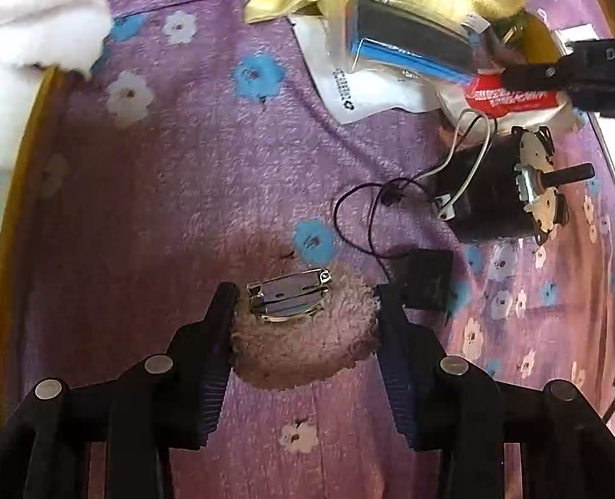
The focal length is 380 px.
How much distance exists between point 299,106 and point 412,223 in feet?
0.283

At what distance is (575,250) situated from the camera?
10.65 inches

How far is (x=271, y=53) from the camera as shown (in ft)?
0.571

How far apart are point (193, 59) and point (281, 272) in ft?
0.364

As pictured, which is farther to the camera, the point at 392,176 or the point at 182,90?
the point at 392,176

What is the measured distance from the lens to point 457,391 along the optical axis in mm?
73

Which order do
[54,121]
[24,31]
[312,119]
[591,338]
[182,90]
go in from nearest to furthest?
[24,31], [54,121], [182,90], [312,119], [591,338]

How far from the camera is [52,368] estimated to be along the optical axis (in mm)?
132

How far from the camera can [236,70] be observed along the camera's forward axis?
6.61 inches

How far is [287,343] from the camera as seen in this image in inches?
4.09

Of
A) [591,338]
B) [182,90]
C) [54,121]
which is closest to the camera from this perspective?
[54,121]

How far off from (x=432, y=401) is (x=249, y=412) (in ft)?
0.370

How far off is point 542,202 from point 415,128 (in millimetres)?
84

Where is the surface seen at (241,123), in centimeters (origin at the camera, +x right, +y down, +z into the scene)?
(-3.1, -5.9, 16.9)

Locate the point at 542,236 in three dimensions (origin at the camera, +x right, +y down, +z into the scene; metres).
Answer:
(0.121, -0.003, 0.169)

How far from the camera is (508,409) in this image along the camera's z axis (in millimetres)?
71

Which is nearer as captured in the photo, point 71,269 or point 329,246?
point 71,269

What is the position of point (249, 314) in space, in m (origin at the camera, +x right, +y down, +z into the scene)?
(-0.017, 0.019, 0.109)

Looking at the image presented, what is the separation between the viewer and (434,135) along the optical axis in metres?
0.211

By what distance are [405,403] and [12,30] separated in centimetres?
17.6

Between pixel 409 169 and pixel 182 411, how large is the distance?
0.173 m

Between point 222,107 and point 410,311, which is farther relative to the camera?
point 410,311

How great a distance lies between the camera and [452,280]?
0.187 m
